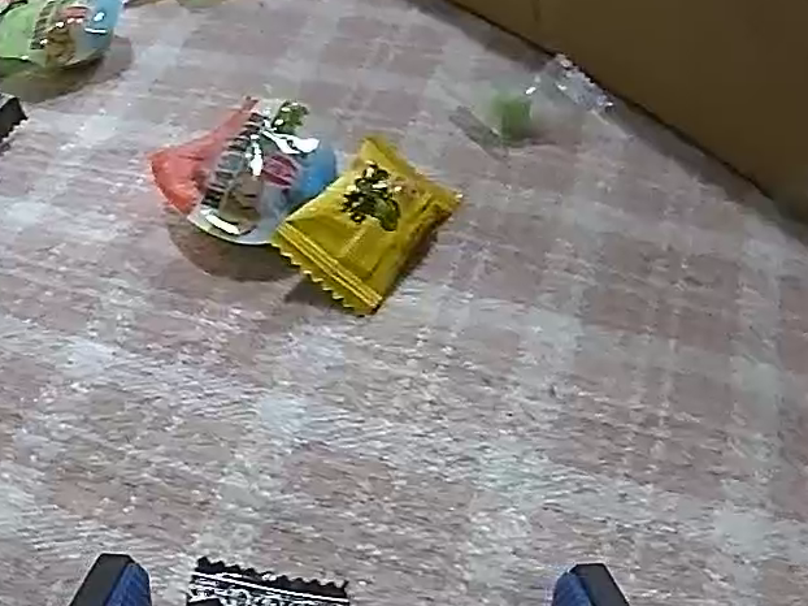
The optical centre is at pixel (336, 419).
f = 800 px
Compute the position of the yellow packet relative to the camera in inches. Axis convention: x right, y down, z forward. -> 0.1, -1.2, 7.0
